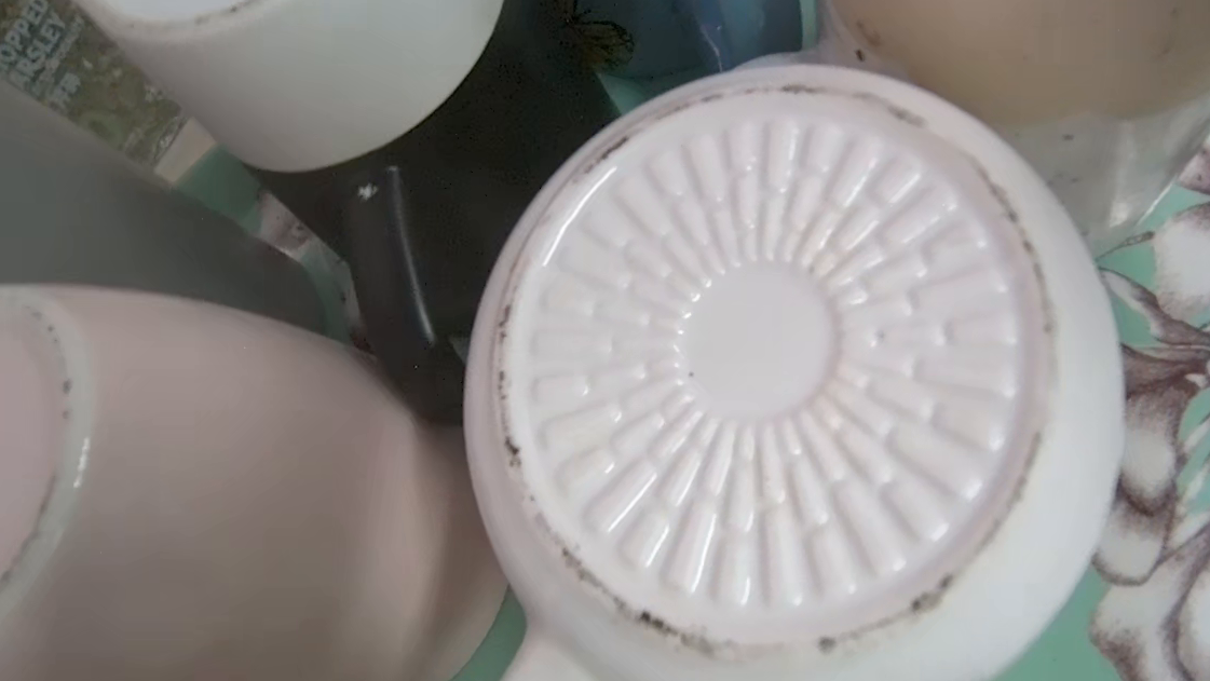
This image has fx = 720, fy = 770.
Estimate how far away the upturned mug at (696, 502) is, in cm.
8.8
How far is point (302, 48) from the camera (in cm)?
12.4
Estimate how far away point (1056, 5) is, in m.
0.108
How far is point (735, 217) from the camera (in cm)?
9.8
